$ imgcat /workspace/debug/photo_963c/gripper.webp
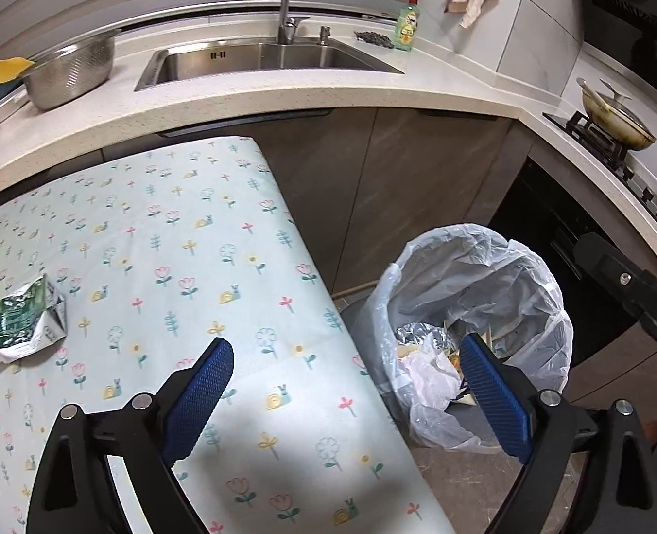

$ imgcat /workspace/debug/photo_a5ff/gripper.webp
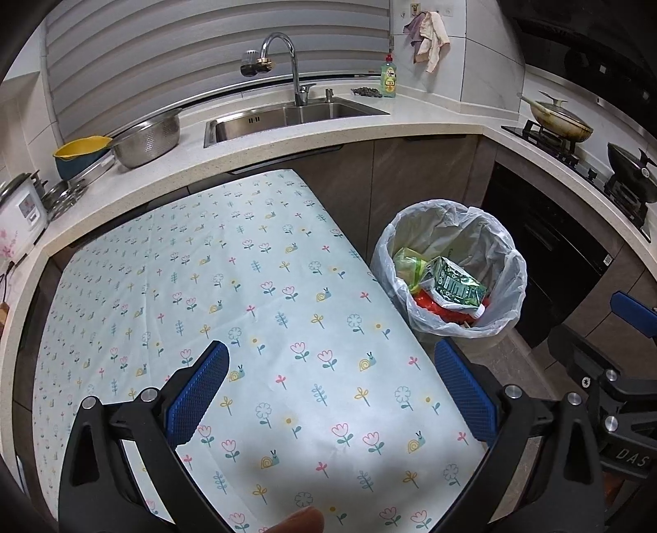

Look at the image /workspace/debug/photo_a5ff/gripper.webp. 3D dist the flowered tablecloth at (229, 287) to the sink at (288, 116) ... 881 millimeters
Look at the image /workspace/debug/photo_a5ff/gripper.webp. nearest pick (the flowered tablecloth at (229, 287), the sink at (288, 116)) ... The flowered tablecloth
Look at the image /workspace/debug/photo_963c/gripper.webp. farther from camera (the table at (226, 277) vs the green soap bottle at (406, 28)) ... The green soap bottle
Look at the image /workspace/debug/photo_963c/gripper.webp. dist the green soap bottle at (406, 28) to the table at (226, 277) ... 1010 millimeters
